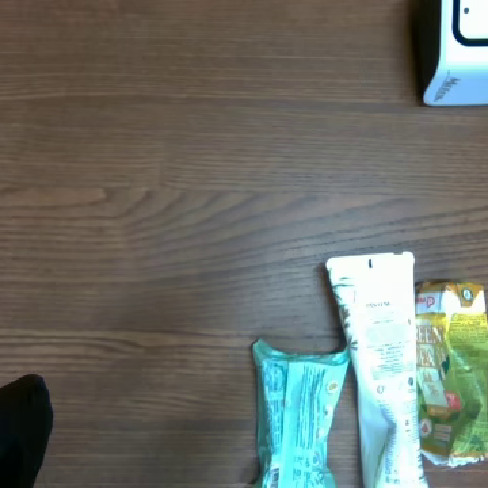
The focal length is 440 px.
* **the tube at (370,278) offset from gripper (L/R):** Right 7.8 centimetres
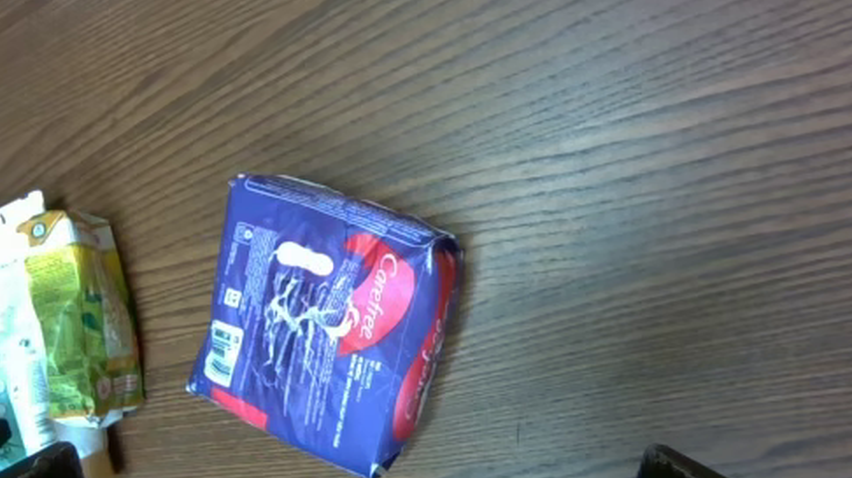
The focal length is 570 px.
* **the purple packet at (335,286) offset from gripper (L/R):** Left 1.1 centimetres
